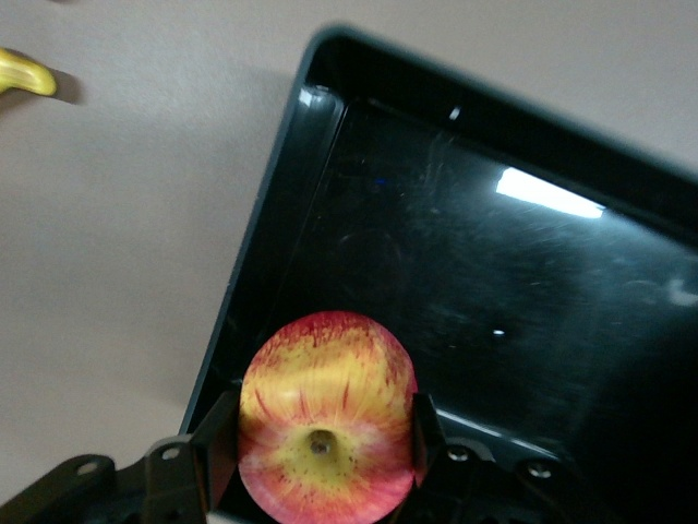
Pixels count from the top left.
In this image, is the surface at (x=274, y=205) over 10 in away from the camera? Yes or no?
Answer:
no
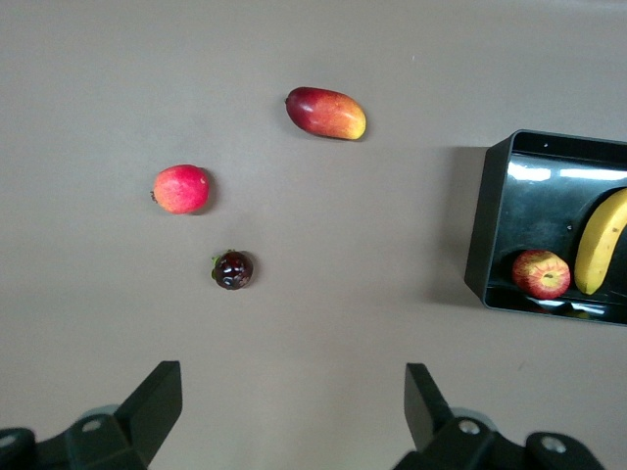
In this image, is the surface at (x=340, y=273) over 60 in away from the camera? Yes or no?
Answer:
no
